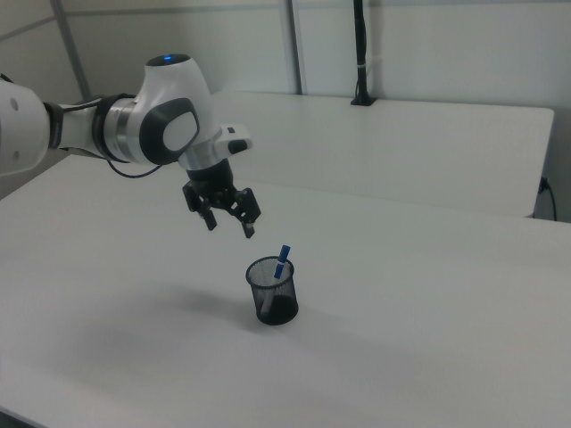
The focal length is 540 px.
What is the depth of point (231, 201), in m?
0.957
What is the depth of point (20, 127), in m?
0.585
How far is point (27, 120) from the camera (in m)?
0.593
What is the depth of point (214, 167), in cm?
91.4
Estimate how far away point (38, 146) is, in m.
0.613
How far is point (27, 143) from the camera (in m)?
0.597
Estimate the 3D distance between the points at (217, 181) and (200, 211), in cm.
11.8
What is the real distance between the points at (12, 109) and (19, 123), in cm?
1.6
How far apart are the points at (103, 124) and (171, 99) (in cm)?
10.6
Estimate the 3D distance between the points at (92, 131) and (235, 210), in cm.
27.8
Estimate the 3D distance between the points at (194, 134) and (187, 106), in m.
0.042
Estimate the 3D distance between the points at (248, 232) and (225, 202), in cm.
7.4
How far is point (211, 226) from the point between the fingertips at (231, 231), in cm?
4.3
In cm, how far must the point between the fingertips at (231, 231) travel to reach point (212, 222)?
4.4
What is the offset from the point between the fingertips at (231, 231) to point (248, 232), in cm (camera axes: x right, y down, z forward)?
3.5, 0.0, -3.6
